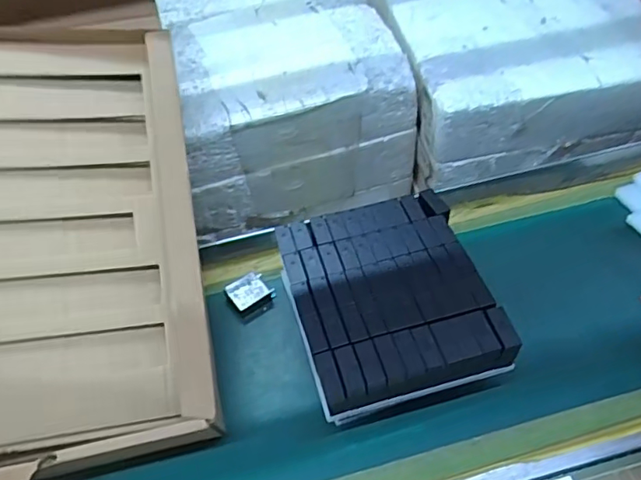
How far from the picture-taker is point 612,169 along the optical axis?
443 millimetres

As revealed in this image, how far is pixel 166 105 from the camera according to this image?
37.8cm

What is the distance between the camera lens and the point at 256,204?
49.8cm

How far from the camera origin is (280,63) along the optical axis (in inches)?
18.31

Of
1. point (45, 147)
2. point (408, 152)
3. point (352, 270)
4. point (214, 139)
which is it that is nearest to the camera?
point (352, 270)

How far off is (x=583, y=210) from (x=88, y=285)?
0.36 metres

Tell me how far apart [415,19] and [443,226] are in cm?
26.3

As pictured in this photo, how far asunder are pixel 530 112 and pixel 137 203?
0.32m

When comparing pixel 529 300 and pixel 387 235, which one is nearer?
pixel 387 235

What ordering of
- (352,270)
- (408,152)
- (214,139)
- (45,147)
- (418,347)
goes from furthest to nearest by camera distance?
(408,152) → (214,139) → (45,147) → (352,270) → (418,347)

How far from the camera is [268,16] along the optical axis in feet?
1.69

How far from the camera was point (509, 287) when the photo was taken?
0.42 m

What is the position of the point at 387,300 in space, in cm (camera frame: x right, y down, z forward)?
(3.8, 3.4, 30.6)

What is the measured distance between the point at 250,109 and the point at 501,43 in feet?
0.76

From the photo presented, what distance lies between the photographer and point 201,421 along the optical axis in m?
0.28

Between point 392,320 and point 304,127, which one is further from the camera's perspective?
point 304,127

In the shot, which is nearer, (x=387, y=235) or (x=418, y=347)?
(x=418, y=347)

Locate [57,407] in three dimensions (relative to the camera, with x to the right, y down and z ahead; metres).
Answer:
(-0.146, 0.093, 0.305)

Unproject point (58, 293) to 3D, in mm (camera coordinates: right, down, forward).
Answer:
(-158, 33, 330)

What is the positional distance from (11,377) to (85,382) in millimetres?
39

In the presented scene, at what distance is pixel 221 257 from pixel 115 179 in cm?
9.7

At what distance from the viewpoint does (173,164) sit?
35.5cm

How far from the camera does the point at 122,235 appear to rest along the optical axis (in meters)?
0.35
